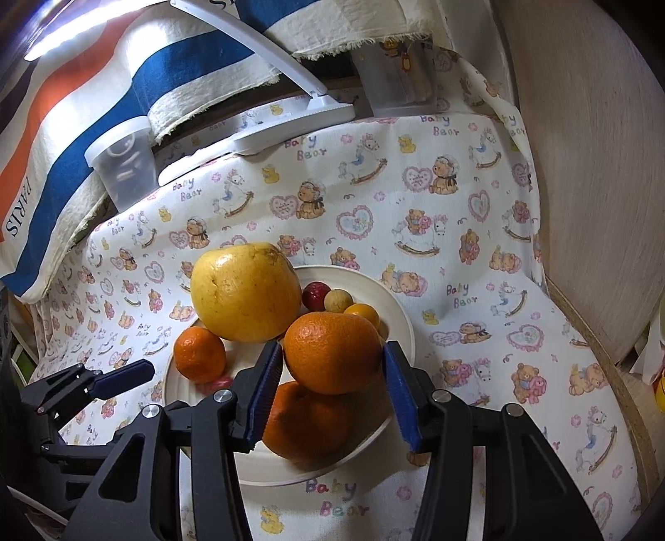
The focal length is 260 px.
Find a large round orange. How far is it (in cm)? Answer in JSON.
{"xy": [331, 352], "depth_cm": 10.8}
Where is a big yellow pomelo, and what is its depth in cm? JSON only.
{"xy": [245, 288], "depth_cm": 16.5}
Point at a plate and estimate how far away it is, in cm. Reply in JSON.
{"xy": [259, 468], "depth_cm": 11.4}
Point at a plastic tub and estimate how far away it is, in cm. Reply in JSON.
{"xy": [135, 158], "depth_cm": 22.0}
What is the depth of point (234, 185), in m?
0.23
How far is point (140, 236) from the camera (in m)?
0.25
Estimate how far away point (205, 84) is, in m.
0.21
